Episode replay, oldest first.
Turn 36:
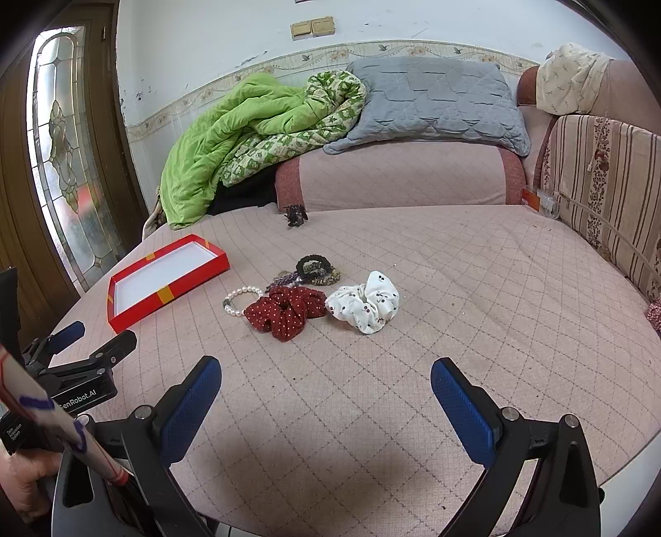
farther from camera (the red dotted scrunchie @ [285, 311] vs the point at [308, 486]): The red dotted scrunchie @ [285, 311]
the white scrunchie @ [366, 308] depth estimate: 10.8 inches
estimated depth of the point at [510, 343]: 9.0 inches
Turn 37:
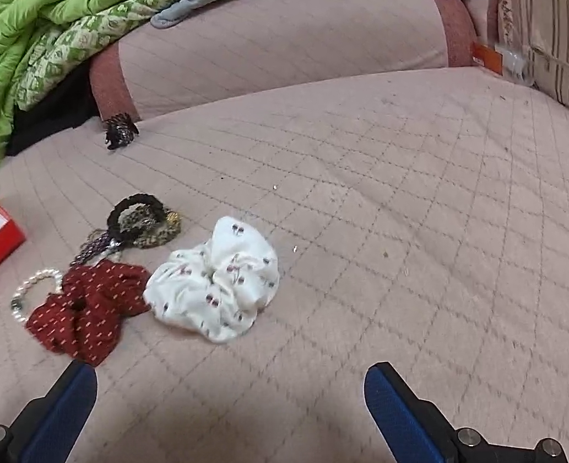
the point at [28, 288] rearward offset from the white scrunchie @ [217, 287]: 2.9 inches
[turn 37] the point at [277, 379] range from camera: 6.9 inches
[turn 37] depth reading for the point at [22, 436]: 2.0 inches
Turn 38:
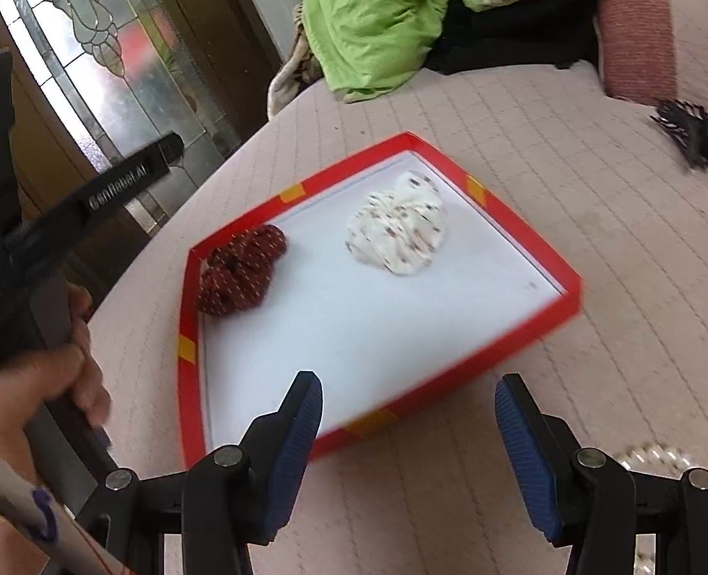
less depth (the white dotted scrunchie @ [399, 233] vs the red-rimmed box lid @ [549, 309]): The red-rimmed box lid
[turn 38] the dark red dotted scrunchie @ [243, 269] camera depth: 12.9 inches
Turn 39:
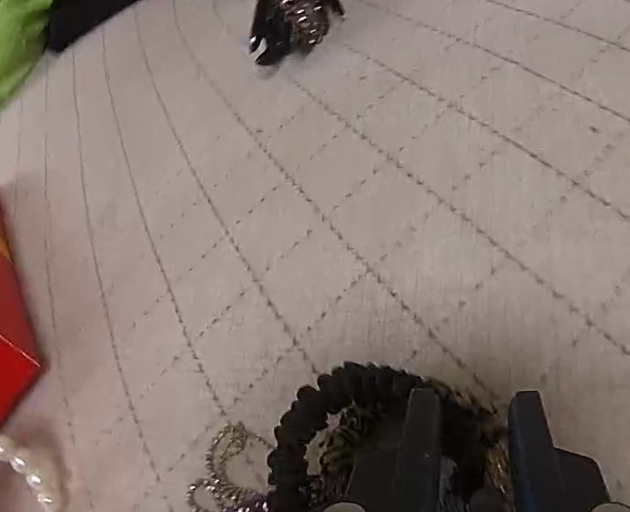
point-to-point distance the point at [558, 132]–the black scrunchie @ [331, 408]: 5.0 inches
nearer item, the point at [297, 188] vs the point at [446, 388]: The point at [446, 388]
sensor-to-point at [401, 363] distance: 6.5 inches
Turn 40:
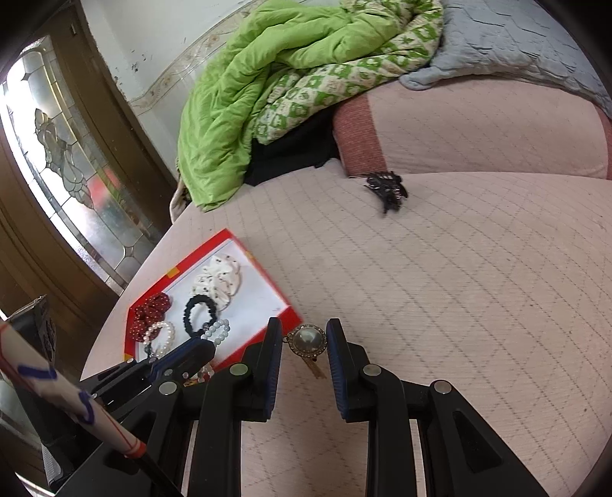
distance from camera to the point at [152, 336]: 12.2 inches
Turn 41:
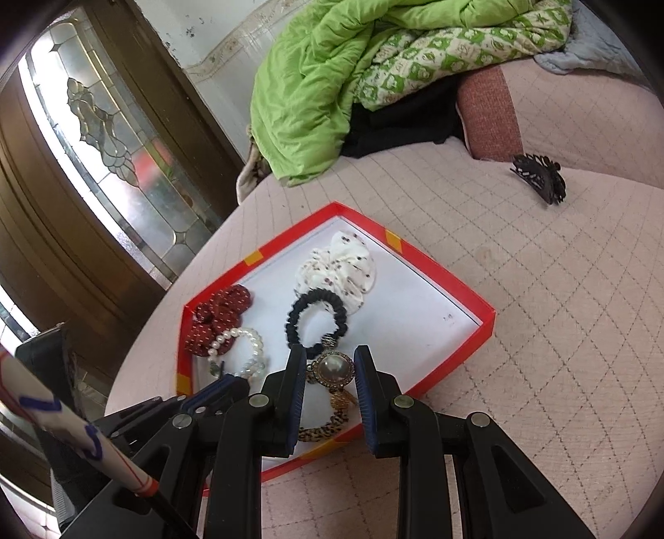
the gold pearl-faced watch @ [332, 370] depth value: 4.8 inches
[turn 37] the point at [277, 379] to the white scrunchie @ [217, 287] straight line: 2.5 inches
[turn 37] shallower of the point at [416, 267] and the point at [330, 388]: The point at [330, 388]
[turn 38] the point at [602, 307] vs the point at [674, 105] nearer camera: The point at [602, 307]
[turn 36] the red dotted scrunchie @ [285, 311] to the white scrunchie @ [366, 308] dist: 3.9 inches
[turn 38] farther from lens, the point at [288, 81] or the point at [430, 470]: The point at [288, 81]
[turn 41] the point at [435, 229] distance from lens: 10.4 inches
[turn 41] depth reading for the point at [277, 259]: 13.3 inches
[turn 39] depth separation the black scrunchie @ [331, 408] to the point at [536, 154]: 1.7 inches
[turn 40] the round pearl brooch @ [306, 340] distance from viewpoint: 4.8 inches
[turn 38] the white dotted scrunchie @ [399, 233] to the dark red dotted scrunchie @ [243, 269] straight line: 5.6 inches
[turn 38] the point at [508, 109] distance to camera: 15.1 inches
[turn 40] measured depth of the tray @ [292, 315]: 9.2 inches
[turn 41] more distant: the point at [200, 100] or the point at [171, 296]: The point at [200, 100]
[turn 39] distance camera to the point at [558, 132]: 7.4 inches
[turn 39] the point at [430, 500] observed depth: 3.3 inches
